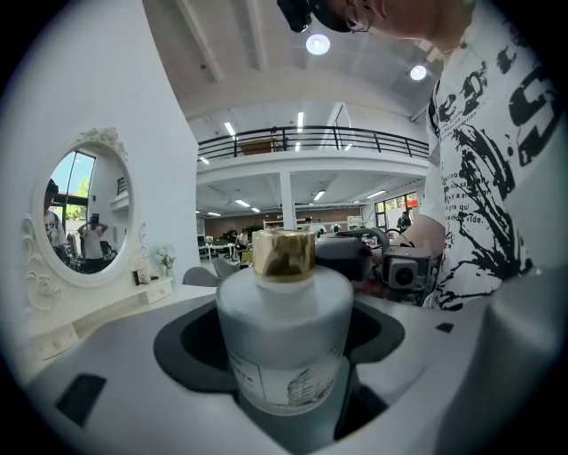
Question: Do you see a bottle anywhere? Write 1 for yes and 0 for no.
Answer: 1

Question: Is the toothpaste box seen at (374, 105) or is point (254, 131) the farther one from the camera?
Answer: Not visible.

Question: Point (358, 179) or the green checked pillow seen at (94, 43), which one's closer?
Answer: Green checked pillow not found.

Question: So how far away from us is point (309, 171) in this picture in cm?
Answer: 301 cm.

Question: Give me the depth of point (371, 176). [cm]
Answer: 332 cm.

